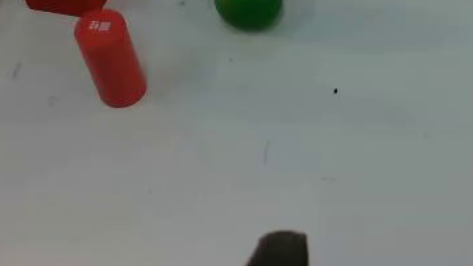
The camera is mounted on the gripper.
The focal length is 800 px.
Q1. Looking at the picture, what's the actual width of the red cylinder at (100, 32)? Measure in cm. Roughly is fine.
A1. ~3 cm

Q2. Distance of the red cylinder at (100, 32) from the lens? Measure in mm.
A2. ~451 mm

